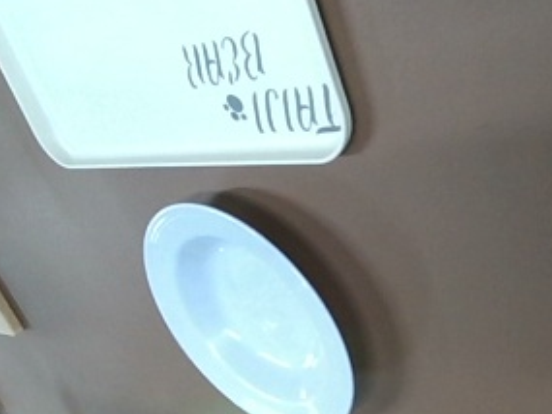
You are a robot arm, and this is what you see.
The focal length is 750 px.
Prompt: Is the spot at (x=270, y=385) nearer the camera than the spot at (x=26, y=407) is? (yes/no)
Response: Yes

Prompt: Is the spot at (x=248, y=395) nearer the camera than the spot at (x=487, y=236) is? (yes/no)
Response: No

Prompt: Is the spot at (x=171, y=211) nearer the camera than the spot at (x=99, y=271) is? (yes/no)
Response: Yes

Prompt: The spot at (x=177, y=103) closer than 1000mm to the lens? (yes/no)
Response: Yes

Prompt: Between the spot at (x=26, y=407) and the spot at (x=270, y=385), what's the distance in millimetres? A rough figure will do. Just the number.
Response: 787

